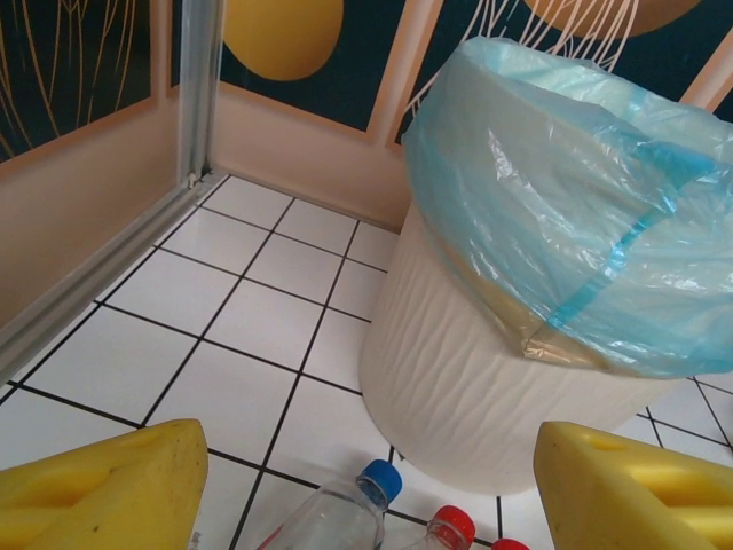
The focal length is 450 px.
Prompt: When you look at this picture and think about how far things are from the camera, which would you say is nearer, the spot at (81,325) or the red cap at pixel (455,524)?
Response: red cap at pixel (455,524)

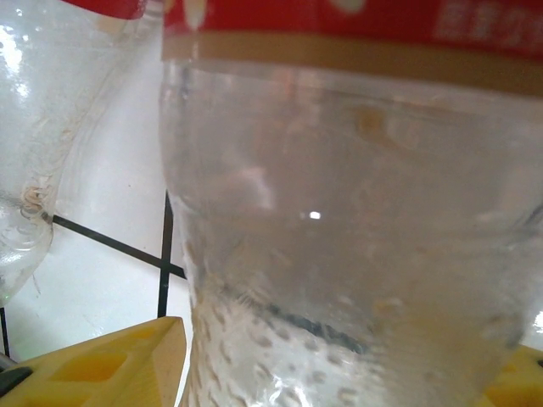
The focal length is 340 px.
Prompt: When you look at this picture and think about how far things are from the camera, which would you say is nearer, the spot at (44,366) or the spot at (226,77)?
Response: spot at (44,366)

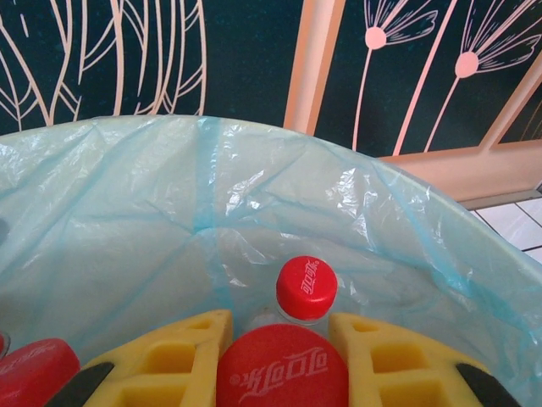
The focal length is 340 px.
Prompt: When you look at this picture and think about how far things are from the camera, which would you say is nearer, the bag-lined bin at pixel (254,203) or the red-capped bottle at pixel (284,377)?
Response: red-capped bottle

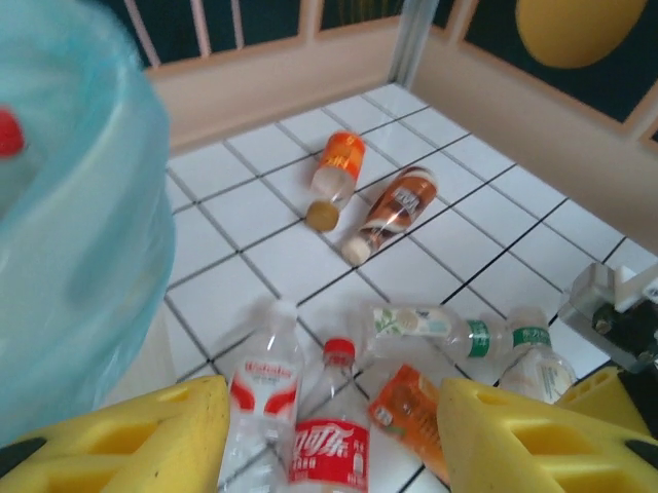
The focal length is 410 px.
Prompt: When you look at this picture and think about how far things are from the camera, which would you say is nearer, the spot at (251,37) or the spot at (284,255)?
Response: spot at (284,255)

